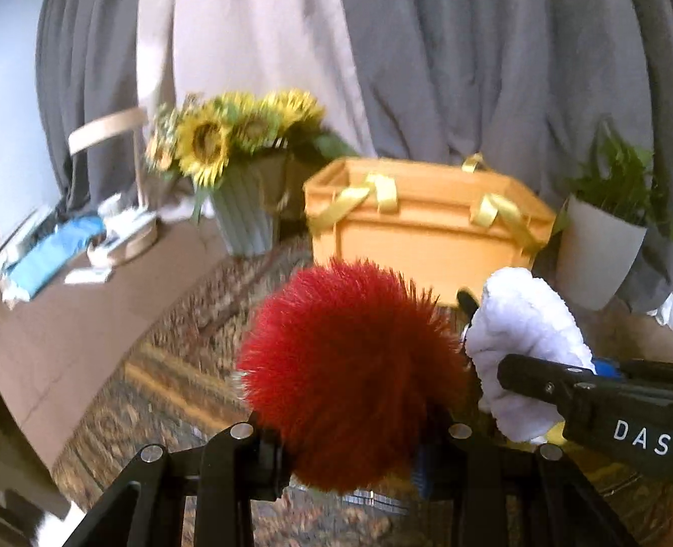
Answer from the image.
What's the depth to point (131, 415), in millimeters? Format: JSON
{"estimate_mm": 237}
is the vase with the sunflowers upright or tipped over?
It's standing upright with the flowers in it.
What's the camera's distance to the round wooden stand at (139, 243), in millimeters? Format: JSON
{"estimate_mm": 542}
Distance from camera to the sunflower vase at (243, 164) minus distance to point (446, 403): what is it, in millimeters? Format: JSON
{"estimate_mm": 313}
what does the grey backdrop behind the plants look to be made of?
draped fabric, like curtains
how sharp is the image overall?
a bit soft and grainy
Is the distance from the camera to the red fluffy pompom at (353, 375) greater than the distance to point (230, 334)? Format: JSON
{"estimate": false}
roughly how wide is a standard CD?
A standard CD is 12 cm across.
